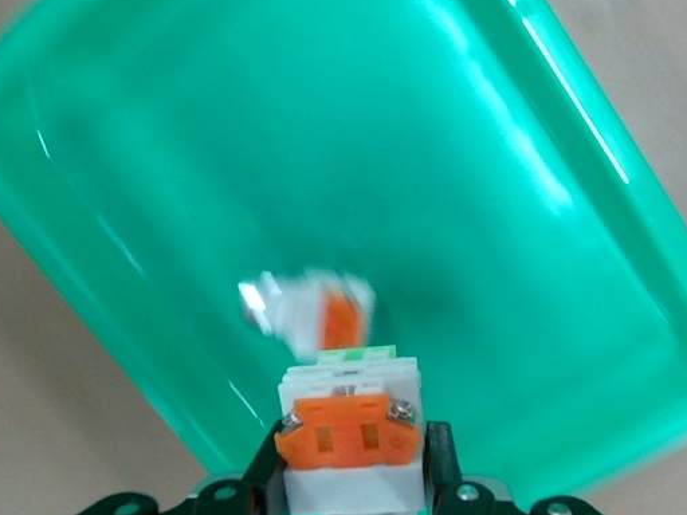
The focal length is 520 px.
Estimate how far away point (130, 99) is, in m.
0.263
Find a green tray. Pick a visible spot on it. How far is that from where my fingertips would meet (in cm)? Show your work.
Where the fingertips would meet: pixel (360, 450), depth ~ 16.4 cm
Green tray: pixel (226, 103), depth ~ 25.7 cm
Ahead = object depth - fingertip depth = 25.7 - 16.4 = 9.3 cm
Right of the fingertips ~ -7.3 cm
Down from the fingertips ~ -13.7 cm
Distance = sqrt(ahead**2 + right**2 + down**2) = sqrt(9.3**2 + (-7.3)**2 + (-13.7)**2) = 18.1 cm
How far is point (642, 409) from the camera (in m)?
0.250
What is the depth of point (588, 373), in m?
0.271
